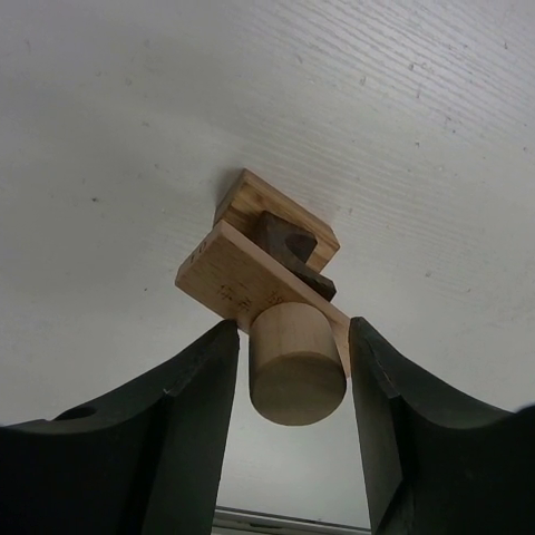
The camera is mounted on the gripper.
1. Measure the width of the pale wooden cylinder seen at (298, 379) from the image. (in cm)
around 2.7 centimeters
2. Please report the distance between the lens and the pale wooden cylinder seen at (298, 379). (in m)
around 0.128 meters
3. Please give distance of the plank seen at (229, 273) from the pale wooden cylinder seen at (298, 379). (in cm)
around 4.2 centimeters
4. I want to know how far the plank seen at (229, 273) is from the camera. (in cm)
around 14.4 centimeters
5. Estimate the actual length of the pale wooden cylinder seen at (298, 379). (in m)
around 0.039 meters
